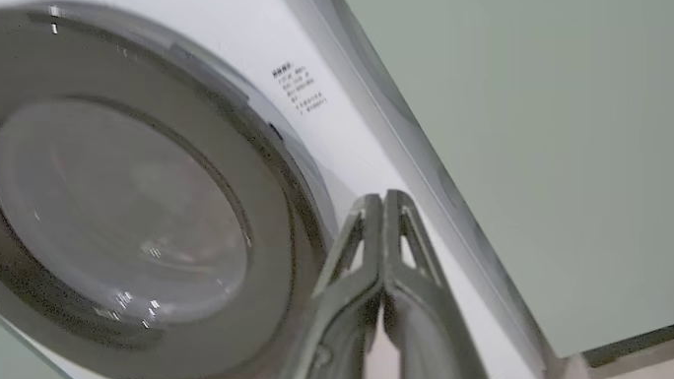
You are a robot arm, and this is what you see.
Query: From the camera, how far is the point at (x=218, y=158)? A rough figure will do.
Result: 45 cm
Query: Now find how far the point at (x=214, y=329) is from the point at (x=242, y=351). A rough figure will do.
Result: 4 cm
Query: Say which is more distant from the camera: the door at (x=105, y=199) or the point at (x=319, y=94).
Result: the door at (x=105, y=199)
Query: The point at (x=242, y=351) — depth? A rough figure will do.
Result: 58 cm
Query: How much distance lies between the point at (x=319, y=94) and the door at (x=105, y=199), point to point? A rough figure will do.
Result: 31 cm
